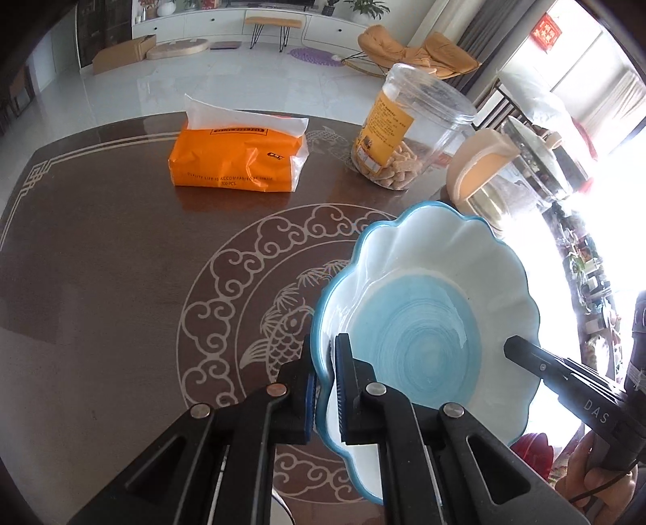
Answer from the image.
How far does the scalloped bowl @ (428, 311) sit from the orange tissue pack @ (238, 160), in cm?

22.2

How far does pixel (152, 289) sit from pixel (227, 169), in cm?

14.1

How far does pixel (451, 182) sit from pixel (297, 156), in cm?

22.1

